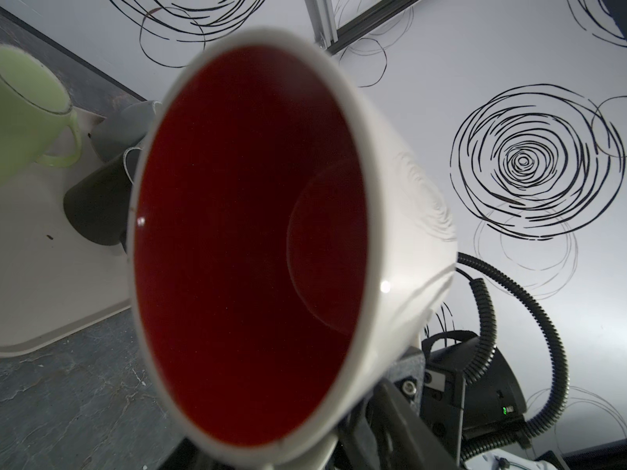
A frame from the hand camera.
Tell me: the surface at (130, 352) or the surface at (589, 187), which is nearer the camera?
the surface at (130, 352)

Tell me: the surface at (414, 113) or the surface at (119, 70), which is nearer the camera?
the surface at (119, 70)

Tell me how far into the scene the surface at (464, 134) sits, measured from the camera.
61.4 cm

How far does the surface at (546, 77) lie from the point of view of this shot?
58.1 cm

